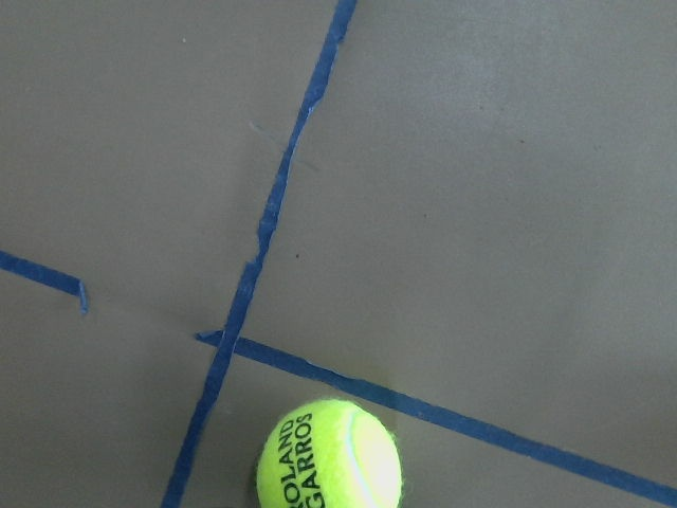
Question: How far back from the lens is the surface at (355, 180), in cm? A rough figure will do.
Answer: 27

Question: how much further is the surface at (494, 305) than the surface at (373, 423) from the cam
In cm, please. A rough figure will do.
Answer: 4

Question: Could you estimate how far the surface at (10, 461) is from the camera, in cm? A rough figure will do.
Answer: 28

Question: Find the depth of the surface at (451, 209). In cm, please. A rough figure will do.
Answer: 27

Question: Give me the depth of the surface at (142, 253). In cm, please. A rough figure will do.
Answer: 28

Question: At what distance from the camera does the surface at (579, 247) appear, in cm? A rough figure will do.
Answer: 27

